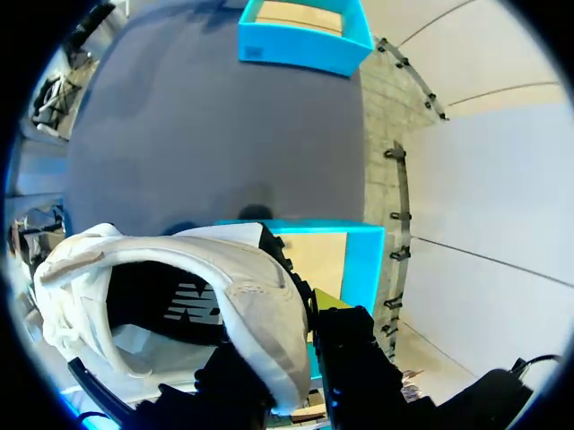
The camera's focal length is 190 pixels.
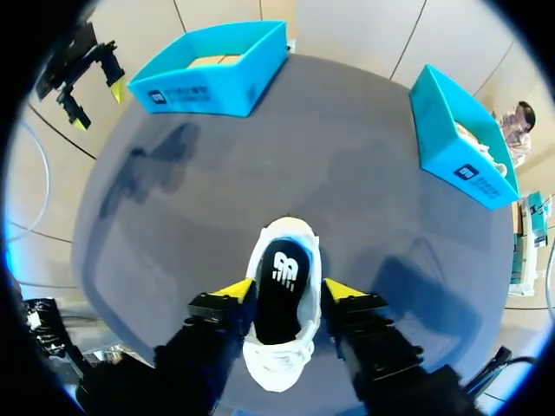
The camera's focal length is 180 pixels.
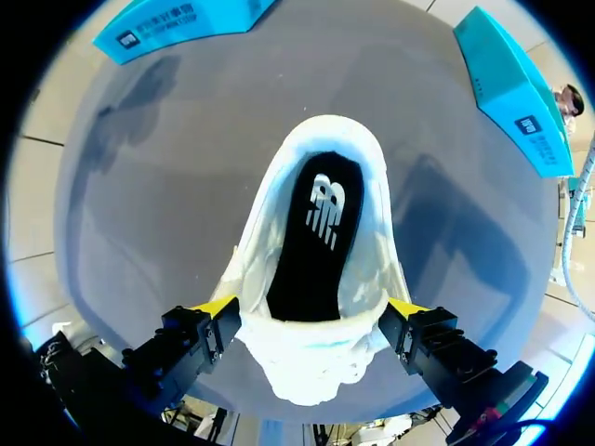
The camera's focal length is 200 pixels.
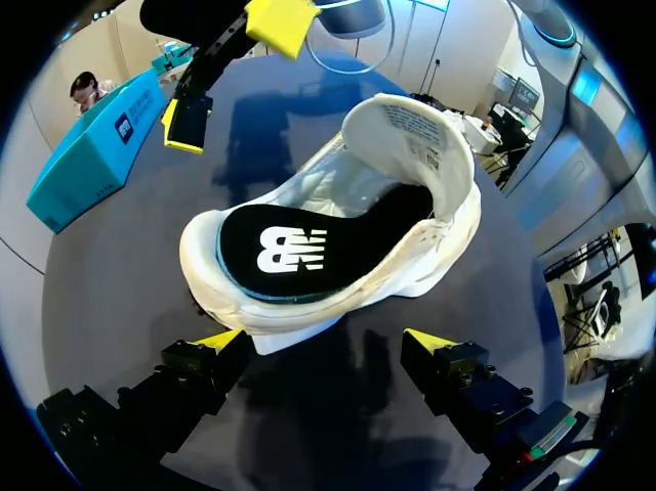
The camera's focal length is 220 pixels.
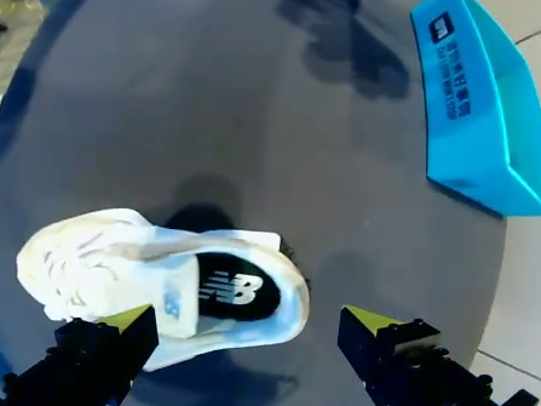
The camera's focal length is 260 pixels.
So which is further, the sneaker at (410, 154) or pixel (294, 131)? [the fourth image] Pixel (294, 131).
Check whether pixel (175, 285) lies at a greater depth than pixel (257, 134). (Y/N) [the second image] N.
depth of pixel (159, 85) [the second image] About 26.2 cm.
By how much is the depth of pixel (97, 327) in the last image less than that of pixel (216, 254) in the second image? 22.9 cm.
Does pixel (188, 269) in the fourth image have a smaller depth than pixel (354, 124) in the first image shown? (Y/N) Y.
